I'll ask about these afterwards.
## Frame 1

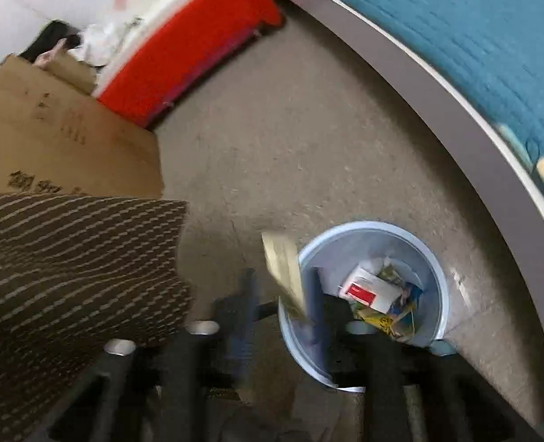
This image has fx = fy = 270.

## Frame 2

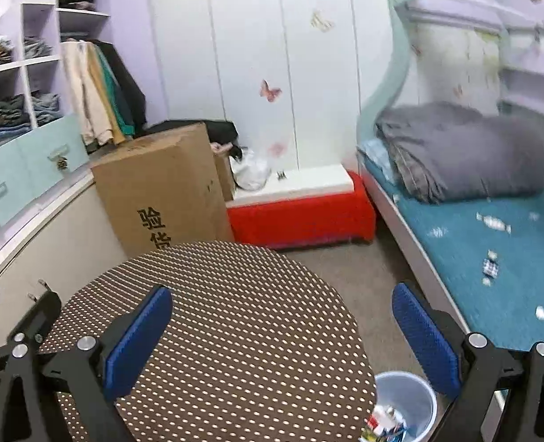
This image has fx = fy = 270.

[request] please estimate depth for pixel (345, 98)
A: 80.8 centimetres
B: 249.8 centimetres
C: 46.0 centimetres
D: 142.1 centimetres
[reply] D
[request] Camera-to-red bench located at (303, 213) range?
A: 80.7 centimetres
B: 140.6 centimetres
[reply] B
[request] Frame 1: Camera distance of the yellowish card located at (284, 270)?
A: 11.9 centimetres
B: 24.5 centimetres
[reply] A
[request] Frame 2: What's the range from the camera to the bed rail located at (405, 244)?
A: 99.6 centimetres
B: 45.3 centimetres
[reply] A
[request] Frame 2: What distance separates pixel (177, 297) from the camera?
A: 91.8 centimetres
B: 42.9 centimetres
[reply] B
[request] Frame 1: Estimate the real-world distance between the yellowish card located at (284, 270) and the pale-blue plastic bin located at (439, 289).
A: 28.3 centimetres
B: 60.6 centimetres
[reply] A
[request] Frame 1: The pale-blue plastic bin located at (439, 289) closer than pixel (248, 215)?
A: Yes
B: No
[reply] A
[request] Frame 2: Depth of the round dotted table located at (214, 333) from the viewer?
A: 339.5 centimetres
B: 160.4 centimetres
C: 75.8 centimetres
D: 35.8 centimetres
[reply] D
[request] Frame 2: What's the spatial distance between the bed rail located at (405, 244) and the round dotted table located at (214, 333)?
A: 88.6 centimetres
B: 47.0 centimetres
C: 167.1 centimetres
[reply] A
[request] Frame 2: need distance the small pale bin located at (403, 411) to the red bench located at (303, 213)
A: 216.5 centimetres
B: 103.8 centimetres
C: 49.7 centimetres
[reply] B
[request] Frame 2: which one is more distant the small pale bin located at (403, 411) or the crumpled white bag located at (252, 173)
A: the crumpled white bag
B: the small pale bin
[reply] A
